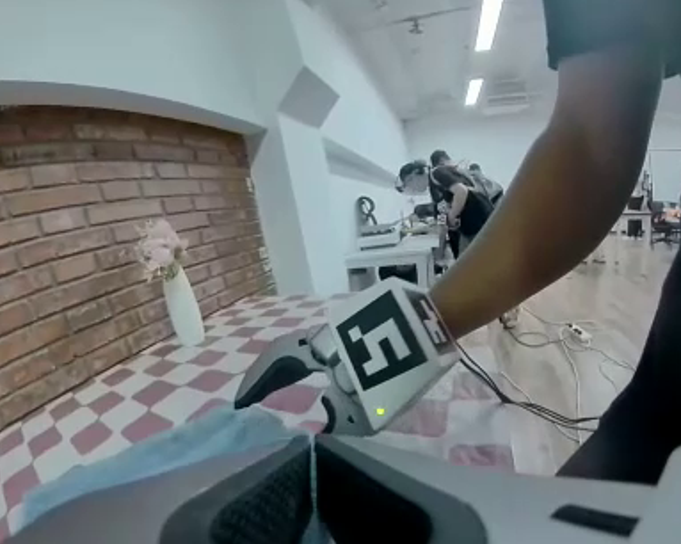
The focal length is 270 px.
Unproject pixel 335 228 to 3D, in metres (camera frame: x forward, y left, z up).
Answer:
(1.393, 0.026, 0.227)

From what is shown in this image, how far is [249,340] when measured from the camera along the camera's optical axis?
0.58 metres

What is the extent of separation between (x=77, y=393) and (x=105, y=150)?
0.63 meters

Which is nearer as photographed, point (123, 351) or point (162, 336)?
point (123, 351)

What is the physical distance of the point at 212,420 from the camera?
296mm

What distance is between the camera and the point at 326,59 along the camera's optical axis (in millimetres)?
1140

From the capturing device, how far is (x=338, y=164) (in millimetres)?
2153

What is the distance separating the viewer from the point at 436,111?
4671 millimetres

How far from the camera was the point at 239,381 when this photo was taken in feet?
1.36

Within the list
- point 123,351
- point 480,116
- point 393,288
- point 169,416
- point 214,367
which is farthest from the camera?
point 480,116

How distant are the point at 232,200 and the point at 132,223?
1.452ft

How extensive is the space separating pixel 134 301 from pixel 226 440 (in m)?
0.55

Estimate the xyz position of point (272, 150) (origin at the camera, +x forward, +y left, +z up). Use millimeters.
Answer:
(1066, 273, 519)

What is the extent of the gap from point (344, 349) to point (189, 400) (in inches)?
13.48

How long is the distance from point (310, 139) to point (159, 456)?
52.98 inches

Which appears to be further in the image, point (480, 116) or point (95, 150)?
point (480, 116)

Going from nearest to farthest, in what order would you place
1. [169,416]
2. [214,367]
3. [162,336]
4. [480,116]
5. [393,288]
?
[393,288], [169,416], [214,367], [162,336], [480,116]

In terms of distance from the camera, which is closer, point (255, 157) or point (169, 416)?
point (169, 416)

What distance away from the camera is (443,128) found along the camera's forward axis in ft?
15.59

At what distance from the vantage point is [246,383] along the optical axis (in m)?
0.24

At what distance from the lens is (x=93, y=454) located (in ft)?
0.77

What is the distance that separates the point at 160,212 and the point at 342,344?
788mm

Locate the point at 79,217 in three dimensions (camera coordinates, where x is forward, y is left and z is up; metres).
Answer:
(0.477, 0.629, 0.152)
